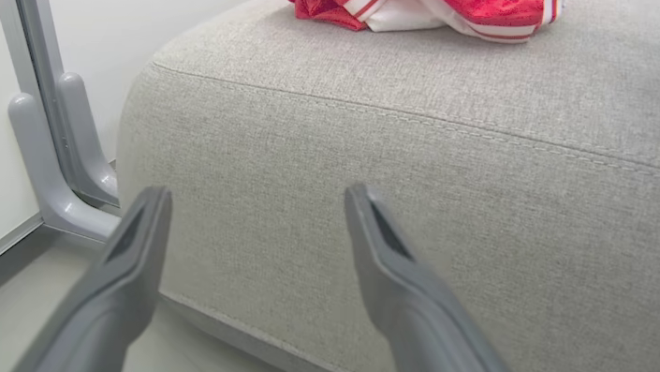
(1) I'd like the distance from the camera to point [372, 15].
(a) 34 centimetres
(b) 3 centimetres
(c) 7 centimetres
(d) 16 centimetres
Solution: a
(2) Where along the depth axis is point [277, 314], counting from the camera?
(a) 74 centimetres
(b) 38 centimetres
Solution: b
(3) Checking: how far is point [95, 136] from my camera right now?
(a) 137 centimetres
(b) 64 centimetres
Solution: b
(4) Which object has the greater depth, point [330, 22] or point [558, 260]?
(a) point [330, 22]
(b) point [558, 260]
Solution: a
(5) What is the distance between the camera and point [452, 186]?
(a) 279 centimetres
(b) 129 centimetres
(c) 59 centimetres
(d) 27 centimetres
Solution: d
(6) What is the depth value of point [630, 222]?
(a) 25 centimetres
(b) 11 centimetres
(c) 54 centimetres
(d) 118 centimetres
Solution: a
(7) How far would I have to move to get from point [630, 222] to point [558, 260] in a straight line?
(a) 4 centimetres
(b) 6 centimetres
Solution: a
